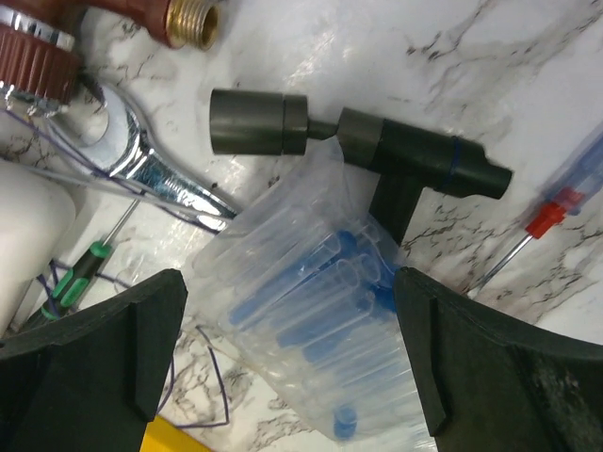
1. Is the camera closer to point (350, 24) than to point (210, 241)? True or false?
True
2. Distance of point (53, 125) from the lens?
Maybe 7.2 inches.
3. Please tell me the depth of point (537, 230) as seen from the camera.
It's about 6.9 inches away.
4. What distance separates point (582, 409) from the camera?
Depth: 2.1 inches.
